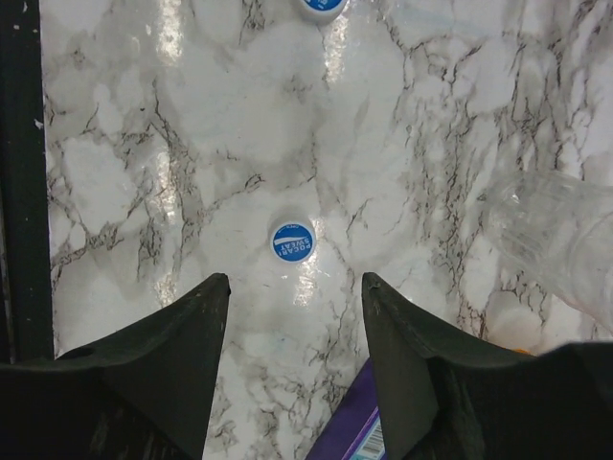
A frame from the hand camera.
In terms of distance to the camera, which is greater: pixel [414, 44] or pixel [399, 422]?
Pixel [414, 44]

Need depth of pixel [395, 240] from the camera.
255 mm

Quick one: depth of pixel [12, 182]?
226 mm

Depth estimate for pixel [63, 122], please.
215 mm

Could you estimate how far pixel [190, 262] is from the camera?
247 mm

What's the range from the camera to pixel [599, 138]?
246 mm

Kindly provide the distance between pixel [395, 240] and pixel [599, 138].
150 mm

Measure pixel [63, 122] to pixel [12, 182], straight line.
52 mm

